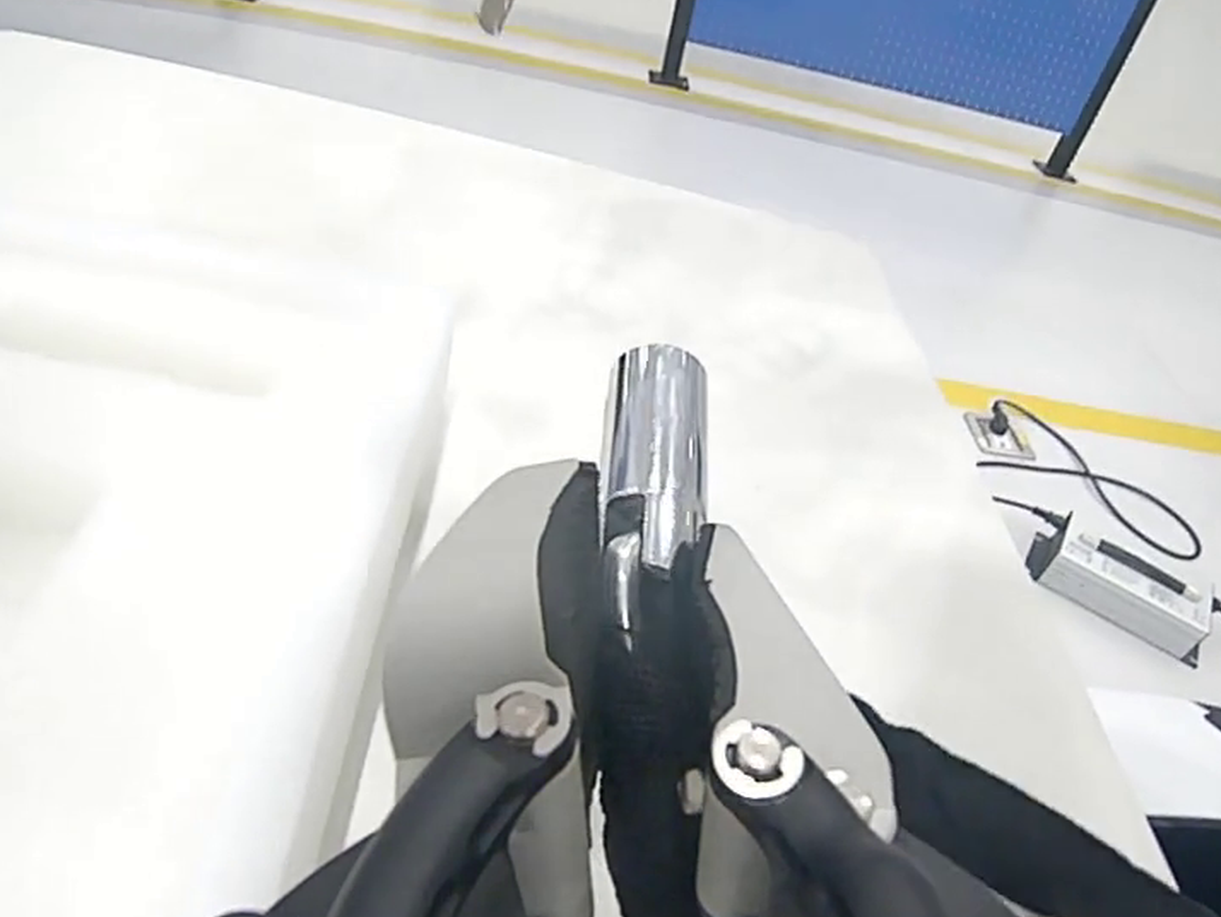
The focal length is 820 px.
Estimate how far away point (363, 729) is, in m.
0.22
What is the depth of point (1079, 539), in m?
1.29
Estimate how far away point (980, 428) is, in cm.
159.6
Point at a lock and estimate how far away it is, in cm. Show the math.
Location: (662, 431)
Opposite edges: (602, 458), (707, 456)
Size in pixels = √((707 - 602)² + (458 - 456)²) = 105 px
Real size ≈ 1.7 cm
Depth = focal length · real size / size in pixels = 820 · 1.7 / 105 = 13.3 cm
